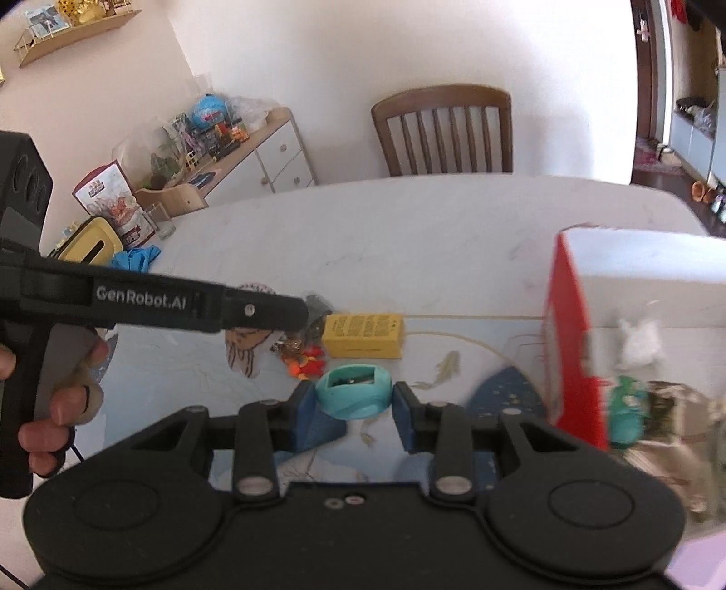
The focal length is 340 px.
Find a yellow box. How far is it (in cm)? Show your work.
Location: (371, 335)
Edges: (322, 336), (403, 336)
Apparent size = 403 - 322 = 81 px
Physical size ≈ 7.5 cm
Distance = focal length × physical size / apparent size = 340 × 7.5 / 81 = 31.5 cm
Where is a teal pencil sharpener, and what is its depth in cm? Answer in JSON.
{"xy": [351, 392], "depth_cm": 12.8}
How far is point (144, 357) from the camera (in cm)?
42.3
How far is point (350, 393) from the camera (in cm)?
12.8
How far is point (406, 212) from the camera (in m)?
0.475
